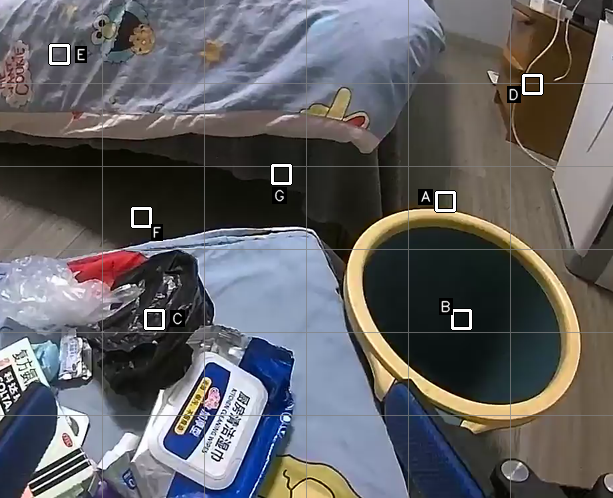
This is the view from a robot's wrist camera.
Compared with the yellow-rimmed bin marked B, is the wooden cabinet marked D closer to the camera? No
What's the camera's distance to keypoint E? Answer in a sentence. It's roughly 632 millimetres from the lens.
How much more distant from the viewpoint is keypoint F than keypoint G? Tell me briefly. Roughly 154 millimetres.
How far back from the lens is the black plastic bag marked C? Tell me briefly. Somewhere near 281 millimetres.
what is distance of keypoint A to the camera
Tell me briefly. Depth: 982 millimetres.
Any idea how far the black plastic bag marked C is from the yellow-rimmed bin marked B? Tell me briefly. Around 405 millimetres.
